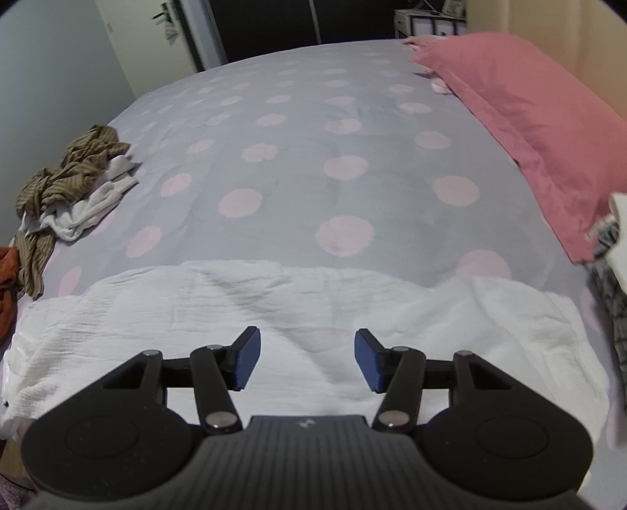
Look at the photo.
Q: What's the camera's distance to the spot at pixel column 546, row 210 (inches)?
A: 13 in
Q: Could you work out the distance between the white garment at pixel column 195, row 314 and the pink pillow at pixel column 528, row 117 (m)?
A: 0.56 m
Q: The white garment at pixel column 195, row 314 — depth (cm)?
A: 30 cm
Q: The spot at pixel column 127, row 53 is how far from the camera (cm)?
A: 167 cm
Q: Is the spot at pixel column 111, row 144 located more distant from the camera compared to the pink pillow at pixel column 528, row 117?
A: yes
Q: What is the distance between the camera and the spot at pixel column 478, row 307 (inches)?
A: 9 in
